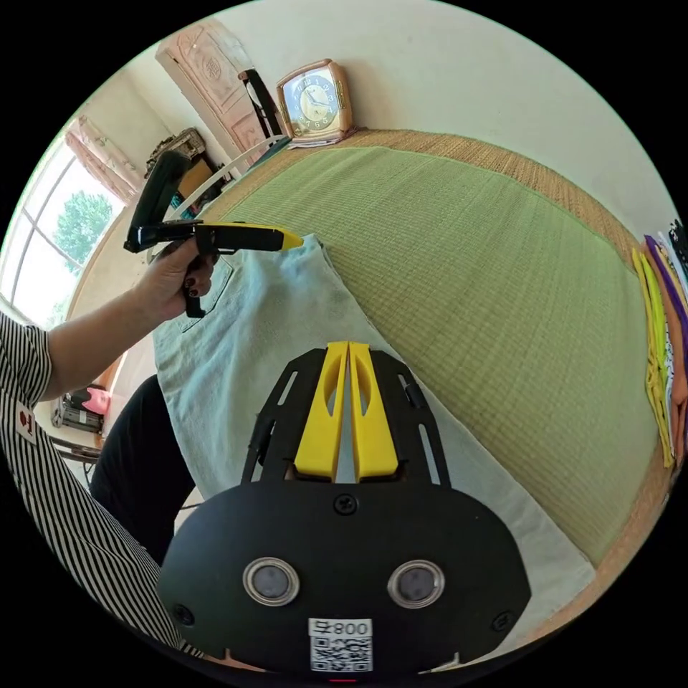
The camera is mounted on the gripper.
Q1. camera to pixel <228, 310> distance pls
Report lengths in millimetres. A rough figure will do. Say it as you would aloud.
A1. two hundred seventy-five millimetres

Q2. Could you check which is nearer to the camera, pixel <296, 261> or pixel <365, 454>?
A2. pixel <365, 454>

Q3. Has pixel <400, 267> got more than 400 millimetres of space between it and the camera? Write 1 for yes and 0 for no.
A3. 0

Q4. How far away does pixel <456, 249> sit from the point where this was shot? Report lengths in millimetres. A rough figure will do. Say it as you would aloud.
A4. two hundred twenty-one millimetres

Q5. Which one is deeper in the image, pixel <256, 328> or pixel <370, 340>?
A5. pixel <256, 328>

